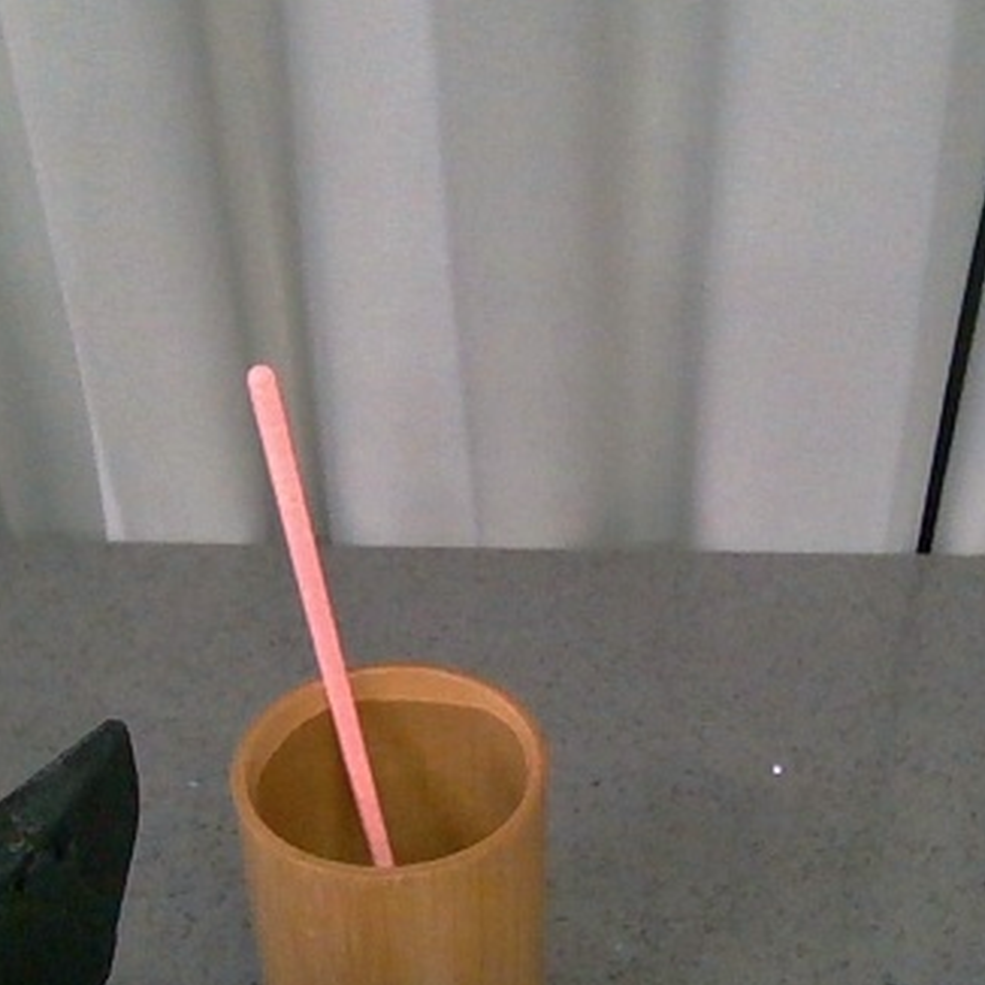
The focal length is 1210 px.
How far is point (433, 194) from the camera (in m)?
0.532
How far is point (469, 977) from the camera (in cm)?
29.9
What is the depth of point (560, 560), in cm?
62.2
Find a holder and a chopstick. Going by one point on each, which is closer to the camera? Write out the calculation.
Holder: at (394, 956), depth ≈ 28.7 cm
Chopstick: at (315, 596), depth ≈ 32.9 cm
Depths: 28.7 < 32.9
Answer: holder
